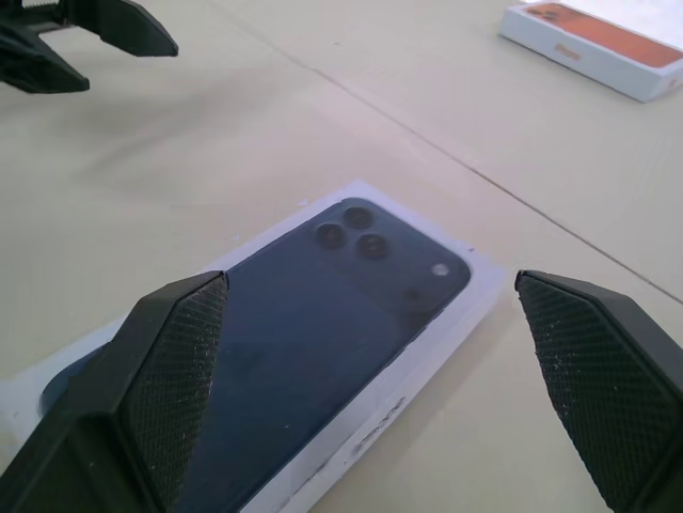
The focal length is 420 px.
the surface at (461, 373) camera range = 17.7 centimetres
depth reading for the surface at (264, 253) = 18.4 centimetres
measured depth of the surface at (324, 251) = 18.7 centimetres
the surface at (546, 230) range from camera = 24.8 centimetres
